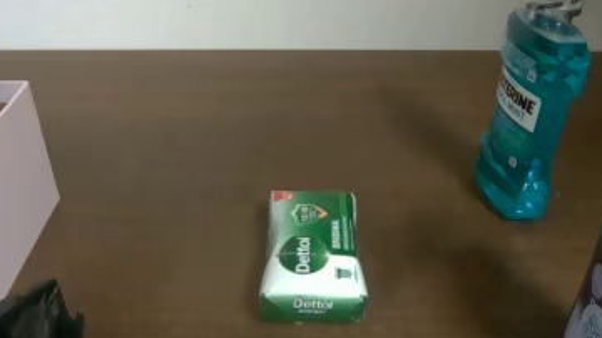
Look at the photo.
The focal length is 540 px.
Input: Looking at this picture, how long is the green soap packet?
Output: around 7.9 centimeters
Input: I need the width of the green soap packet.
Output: around 4.9 centimeters
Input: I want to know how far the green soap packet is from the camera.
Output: around 28.4 centimeters
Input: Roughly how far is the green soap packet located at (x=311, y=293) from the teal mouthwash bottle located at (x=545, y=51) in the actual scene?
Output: around 19.8 centimeters
